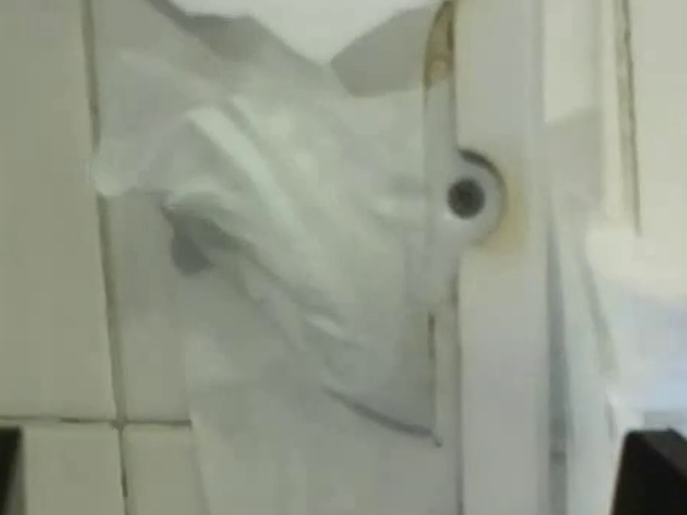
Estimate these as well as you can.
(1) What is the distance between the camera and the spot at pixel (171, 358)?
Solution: It's about 24.9 cm away.
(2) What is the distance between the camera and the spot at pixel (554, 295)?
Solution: It's about 18.5 cm away.
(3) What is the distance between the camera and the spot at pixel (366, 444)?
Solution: It's about 22.4 cm away.
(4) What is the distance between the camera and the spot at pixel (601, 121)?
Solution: It's about 21.7 cm away.
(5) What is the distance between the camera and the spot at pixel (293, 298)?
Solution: It's about 20.5 cm away.
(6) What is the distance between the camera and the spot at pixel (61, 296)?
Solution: It's about 26.0 cm away.
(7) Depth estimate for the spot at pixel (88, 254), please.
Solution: It's roughly 25.6 cm from the lens.
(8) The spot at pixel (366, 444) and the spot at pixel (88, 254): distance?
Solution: Just about 8.1 cm.
